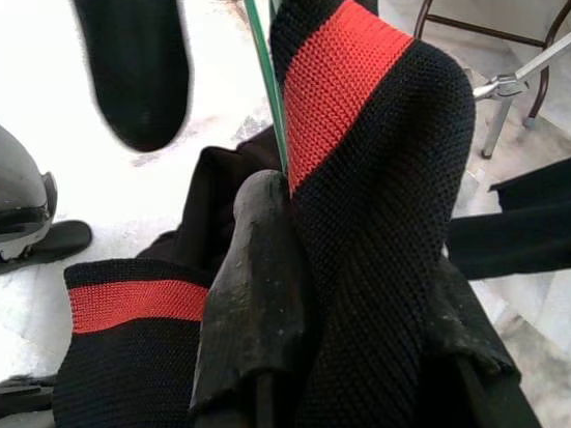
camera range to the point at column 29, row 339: 28.4 inches.
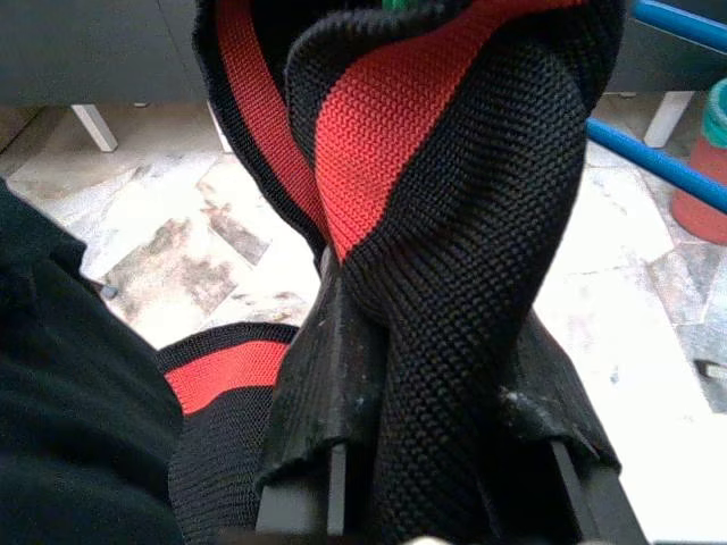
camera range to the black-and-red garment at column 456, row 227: 2.2 inches.
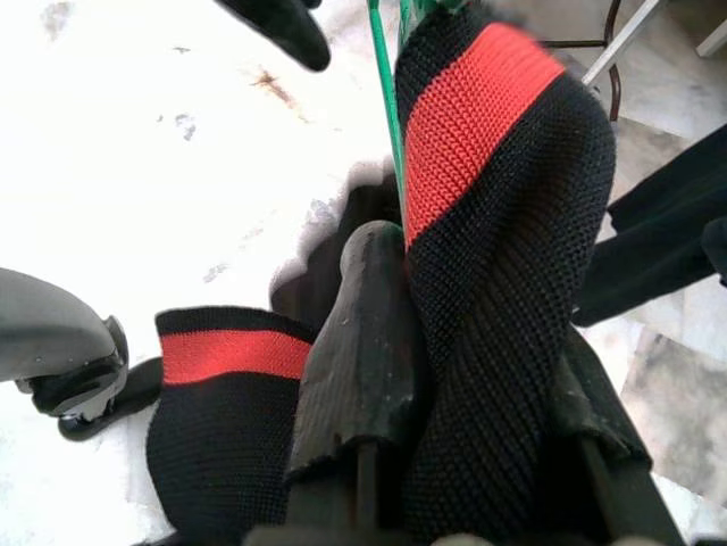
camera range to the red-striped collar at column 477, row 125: 2.4 inches.
